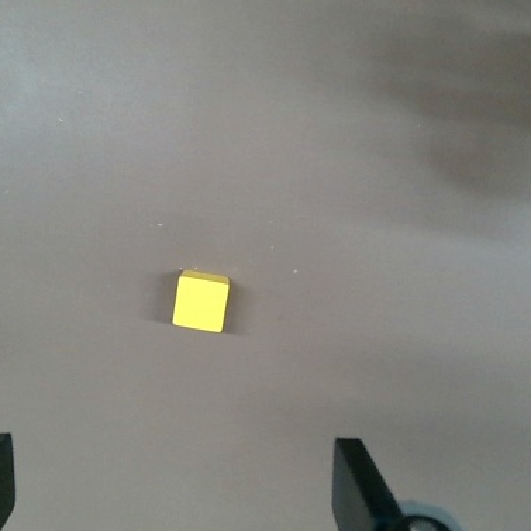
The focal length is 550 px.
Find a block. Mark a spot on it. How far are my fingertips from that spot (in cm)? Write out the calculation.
Where the fingertips would meet: at (178, 451), depth ≈ 16.4 cm
Block: at (200, 306), depth ≈ 53.5 cm
Ahead = object depth − fingertip depth = 53.5 − 16.4 = 37.1 cm
Right of the fingertips ≈ -0.3 cm
Down from the fingertips ≈ -0.7 cm
Straight-line distance = √(ahead² + right² + down²) = √(37.1² + (-0.3)² + (-0.7)²) = 37.1 cm
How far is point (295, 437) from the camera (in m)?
0.599
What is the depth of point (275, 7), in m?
0.549
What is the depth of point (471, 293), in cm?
57.6
